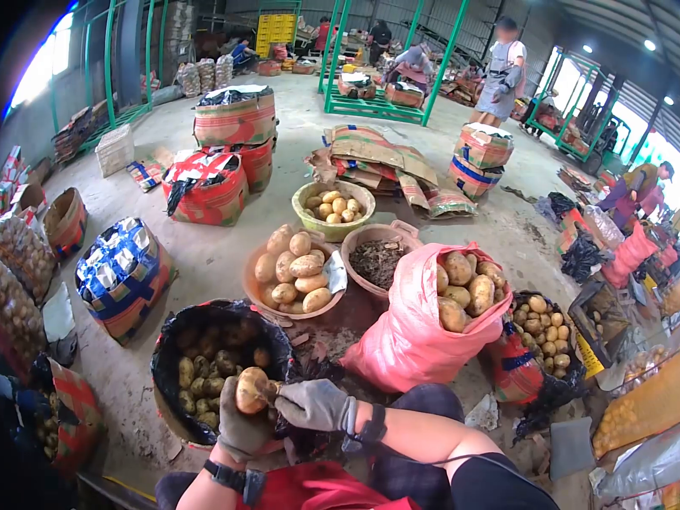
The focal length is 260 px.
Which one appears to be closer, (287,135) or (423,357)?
(423,357)

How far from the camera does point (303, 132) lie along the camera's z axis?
84.73 inches

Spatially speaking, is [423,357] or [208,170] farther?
[208,170]

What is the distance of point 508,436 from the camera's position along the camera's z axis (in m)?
0.718

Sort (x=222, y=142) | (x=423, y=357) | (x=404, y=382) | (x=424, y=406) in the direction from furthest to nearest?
(x=222, y=142) → (x=404, y=382) → (x=423, y=357) → (x=424, y=406)

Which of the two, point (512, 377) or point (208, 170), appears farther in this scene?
point (208, 170)

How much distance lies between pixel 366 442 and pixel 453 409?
0.593 ft

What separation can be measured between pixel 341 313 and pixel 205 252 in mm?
758

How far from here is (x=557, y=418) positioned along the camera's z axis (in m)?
0.701

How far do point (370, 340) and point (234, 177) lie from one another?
95.0 cm

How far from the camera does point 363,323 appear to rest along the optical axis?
0.984 meters

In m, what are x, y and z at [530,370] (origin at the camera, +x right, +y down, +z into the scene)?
(0.651, 0.401, 0.662)

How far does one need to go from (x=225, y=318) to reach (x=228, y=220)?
0.569m

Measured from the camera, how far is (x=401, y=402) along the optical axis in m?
0.436

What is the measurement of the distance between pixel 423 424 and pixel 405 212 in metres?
1.323

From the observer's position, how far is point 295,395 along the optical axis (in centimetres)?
36.6

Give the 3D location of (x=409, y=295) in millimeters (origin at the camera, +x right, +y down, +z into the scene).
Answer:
(143, 85, 527)

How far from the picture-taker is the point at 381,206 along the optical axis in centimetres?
158.9

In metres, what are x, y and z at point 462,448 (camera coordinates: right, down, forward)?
(0.179, 0.302, 0.289)

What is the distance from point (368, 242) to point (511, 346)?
0.757 meters

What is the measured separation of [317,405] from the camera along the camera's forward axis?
353mm

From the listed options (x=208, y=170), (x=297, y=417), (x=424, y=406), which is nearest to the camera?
(x=297, y=417)

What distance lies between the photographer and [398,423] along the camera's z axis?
0.348 metres
